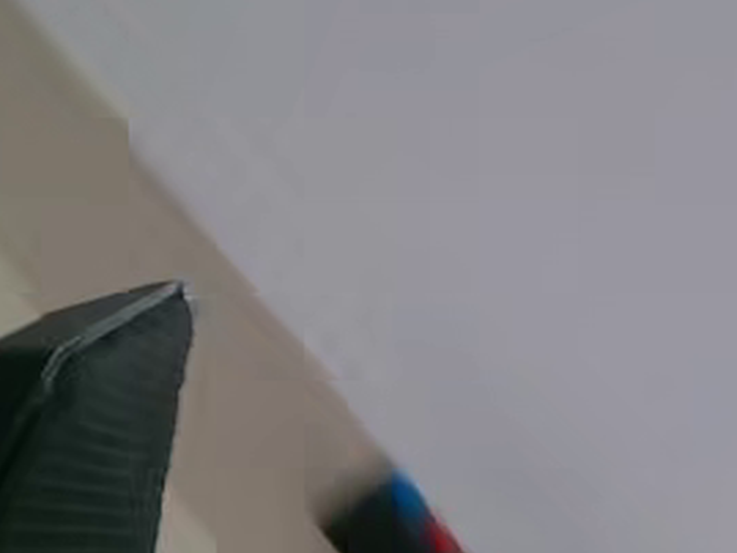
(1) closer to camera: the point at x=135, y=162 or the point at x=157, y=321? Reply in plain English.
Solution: Going with the point at x=157, y=321.
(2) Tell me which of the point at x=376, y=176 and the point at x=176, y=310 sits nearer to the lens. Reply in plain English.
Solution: Going with the point at x=176, y=310.
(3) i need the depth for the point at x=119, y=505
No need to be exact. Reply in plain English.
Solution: 0.09m or so.
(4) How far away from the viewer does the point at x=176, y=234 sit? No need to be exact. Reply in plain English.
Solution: It's roughly 0.73m from the lens.
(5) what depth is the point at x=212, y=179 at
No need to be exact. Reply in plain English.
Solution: 0.72m or so.
